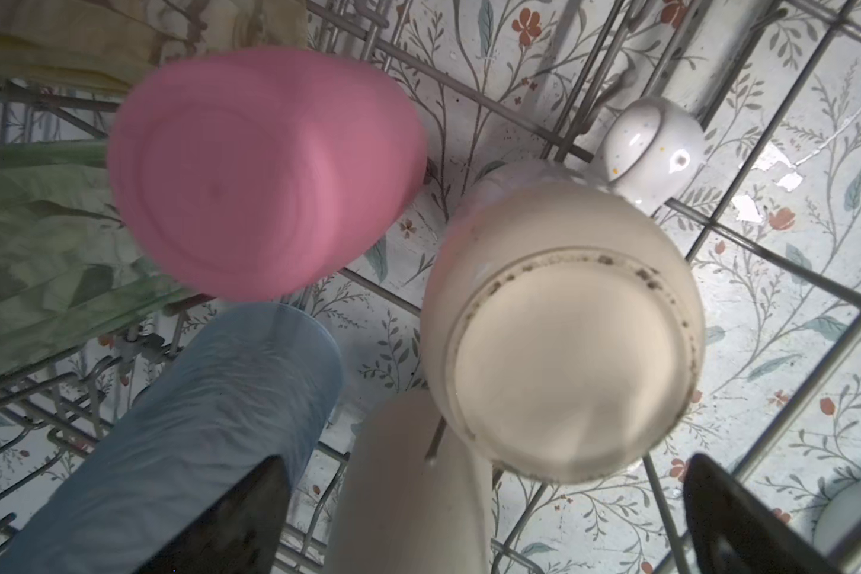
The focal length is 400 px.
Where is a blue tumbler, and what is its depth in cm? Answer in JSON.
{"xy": [242, 401], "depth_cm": 16.4}
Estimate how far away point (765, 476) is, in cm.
24.6
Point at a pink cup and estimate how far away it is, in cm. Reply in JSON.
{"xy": [265, 162], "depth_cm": 9.8}
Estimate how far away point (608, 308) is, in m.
0.101
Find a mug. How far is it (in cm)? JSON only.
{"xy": [407, 544], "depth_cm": 14.6}
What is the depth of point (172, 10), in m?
0.122
